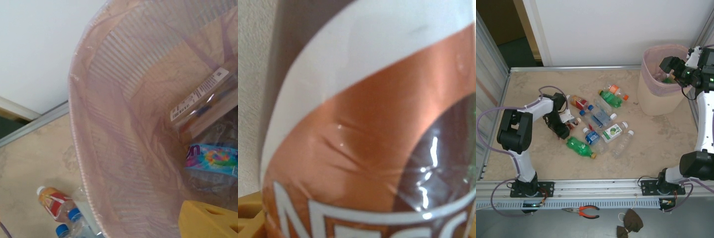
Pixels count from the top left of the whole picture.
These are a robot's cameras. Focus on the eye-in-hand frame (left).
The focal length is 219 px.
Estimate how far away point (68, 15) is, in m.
0.500
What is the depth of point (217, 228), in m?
0.067
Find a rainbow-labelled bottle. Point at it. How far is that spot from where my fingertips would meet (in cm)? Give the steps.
Where the fingertips would meet: pixel (88, 210), depth ≈ 9.4 cm
Rainbow-labelled bottle: pixel (216, 160), depth ≈ 28.2 cm
Ahead = object depth - fingertip depth = 28.2 - 9.4 = 18.8 cm
Right of the fingertips ≈ 16.7 cm
Down from the fingertips ≈ 0.4 cm
Straight-line distance = sqrt(ahead^2 + right^2 + down^2) = sqrt(18.8^2 + 16.7^2 + 0.4^2) = 25.1 cm
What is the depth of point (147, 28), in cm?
23.7
